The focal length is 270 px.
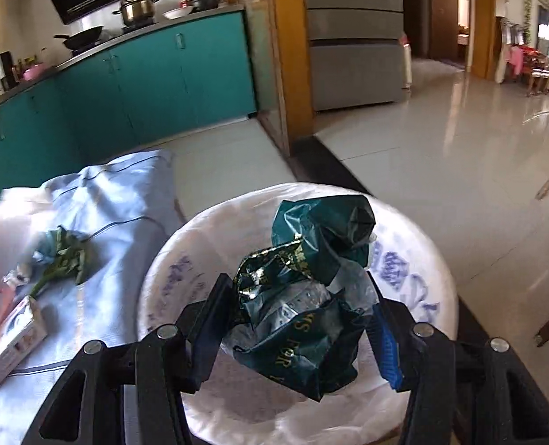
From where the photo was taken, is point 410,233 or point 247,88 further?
point 247,88

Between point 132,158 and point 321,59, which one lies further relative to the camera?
point 321,59

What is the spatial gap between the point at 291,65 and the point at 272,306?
129.4 cm

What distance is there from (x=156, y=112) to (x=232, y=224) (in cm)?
157.7

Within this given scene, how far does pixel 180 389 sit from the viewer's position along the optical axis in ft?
0.220

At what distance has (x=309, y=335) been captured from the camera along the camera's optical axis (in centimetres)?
8.3

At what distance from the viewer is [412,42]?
3.331 meters

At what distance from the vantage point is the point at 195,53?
1.372m

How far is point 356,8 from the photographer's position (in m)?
1.241

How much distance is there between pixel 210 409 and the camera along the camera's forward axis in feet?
0.520

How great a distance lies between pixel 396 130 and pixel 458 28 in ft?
13.385

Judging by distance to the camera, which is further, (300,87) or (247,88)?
(247,88)

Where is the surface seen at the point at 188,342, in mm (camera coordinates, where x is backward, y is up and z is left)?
(-77, -38, 27)

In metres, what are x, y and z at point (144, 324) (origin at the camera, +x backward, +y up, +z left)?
(-0.208, -0.090, 0.114)

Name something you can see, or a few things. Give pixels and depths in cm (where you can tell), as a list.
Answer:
- open bin (195, 276): 29.8 cm
- crumpled dark green wrapper (300, 311): 8.6 cm
- blue cloth (123, 197): 33.9 cm
- white box (13, 342)

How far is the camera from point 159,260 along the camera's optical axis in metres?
0.263

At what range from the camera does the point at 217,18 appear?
126.8 centimetres

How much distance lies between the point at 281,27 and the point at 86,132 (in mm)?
1398
